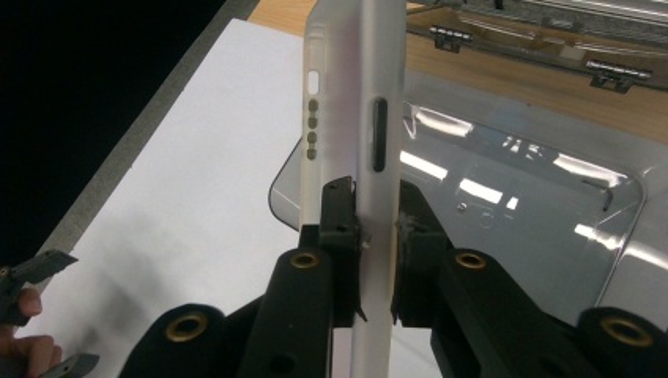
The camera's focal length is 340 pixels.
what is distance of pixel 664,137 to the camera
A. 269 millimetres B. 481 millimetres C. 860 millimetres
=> A.
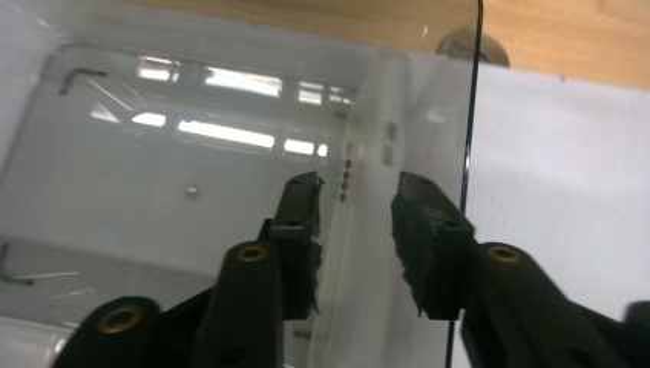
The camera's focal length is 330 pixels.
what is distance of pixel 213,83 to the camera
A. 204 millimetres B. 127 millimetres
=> A.
